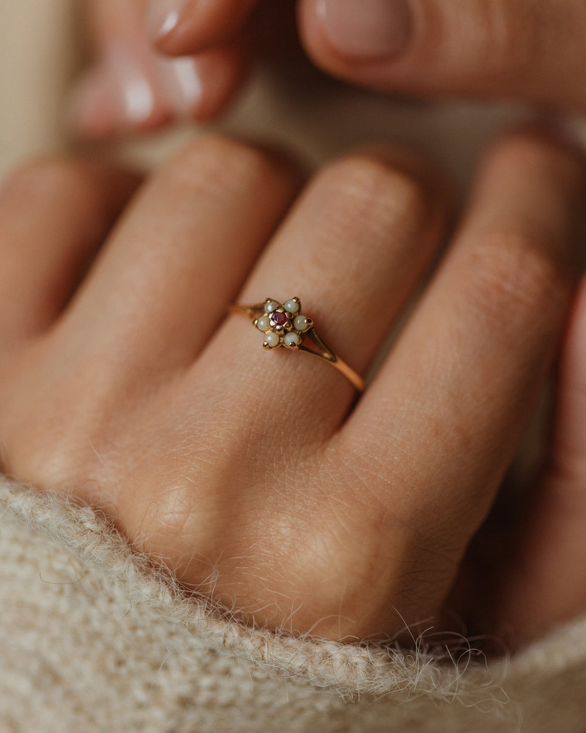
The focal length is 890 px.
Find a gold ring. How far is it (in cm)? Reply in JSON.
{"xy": [293, 333], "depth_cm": 10.9}
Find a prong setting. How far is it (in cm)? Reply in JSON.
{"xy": [283, 323], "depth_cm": 11.0}
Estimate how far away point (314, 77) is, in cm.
16.0
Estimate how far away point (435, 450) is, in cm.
10.8
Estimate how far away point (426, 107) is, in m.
0.162
